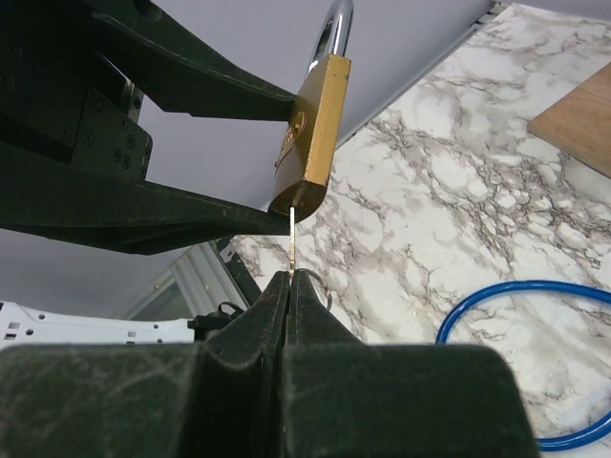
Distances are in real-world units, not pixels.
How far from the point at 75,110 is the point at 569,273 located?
51.2 centimetres

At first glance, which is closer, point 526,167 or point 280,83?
point 526,167

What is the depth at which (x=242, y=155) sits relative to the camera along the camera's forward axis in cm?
66.5

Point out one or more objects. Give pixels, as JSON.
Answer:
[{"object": "small split ring", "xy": [318, 286]}]

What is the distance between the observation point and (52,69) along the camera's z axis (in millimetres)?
126

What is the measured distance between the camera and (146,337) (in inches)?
15.85

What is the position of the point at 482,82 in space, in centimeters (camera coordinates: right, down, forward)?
(30.2, -25.7, 64.3)

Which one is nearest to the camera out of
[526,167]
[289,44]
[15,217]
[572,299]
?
[15,217]

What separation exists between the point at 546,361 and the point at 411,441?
47.7cm

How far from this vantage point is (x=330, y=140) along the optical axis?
4.94 inches

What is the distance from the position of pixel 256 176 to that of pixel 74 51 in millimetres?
575

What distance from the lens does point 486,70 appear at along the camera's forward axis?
0.655 meters

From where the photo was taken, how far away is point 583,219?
0.467 meters

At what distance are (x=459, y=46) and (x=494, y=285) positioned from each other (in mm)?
496

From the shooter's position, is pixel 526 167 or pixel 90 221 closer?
pixel 90 221

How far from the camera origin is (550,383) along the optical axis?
39.9 centimetres

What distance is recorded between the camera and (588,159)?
1.621ft

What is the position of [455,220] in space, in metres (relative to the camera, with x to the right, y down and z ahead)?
(0.212, -0.015, 0.537)
